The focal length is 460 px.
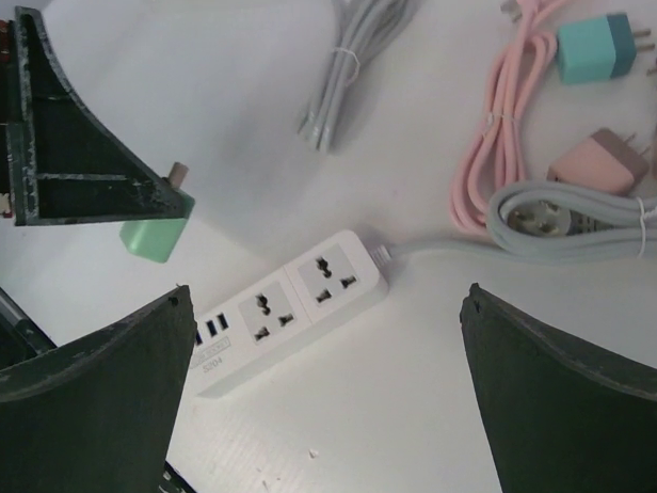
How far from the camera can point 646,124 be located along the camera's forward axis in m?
0.317

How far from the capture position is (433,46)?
1.279 ft

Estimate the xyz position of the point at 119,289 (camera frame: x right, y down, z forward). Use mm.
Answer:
(-178, 37, 394)

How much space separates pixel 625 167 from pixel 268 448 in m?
0.297

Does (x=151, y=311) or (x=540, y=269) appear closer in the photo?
(x=151, y=311)

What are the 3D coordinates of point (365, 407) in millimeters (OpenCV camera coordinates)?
(25, 107, 306)

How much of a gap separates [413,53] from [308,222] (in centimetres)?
17.4

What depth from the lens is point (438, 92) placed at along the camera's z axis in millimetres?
373

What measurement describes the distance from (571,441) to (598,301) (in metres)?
0.243

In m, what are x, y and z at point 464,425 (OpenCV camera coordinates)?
(0.085, 0.112, 0.286)

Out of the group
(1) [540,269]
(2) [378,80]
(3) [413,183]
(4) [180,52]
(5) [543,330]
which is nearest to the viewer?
(5) [543,330]

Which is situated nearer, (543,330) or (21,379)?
(21,379)

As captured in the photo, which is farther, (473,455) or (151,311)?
(473,455)

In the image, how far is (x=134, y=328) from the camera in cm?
10.6

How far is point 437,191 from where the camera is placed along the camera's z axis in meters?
0.344

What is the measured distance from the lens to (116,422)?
3.73 inches

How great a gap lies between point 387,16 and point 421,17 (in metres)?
0.036

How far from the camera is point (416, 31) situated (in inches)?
15.76

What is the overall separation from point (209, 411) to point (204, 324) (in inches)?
2.56

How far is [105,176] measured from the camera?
0.243 meters

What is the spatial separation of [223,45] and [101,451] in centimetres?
44.8

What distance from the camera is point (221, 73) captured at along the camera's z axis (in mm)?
448

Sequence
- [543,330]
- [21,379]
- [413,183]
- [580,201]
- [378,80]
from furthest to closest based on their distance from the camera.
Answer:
1. [378,80]
2. [413,183]
3. [580,201]
4. [543,330]
5. [21,379]
